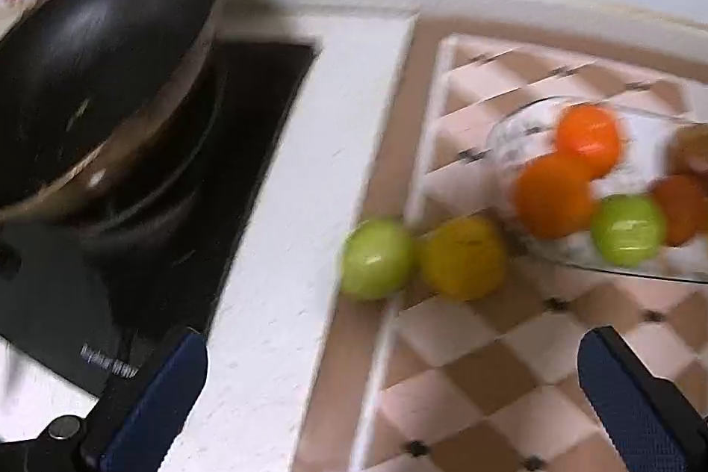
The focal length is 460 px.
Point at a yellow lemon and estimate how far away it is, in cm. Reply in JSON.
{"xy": [463, 256], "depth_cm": 28.5}
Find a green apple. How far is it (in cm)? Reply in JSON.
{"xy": [629, 222], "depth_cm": 27.2}
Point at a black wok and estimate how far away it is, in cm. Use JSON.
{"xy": [78, 91], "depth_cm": 37.7}
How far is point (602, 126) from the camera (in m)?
0.319
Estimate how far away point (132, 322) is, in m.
0.323
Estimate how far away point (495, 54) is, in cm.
43.5
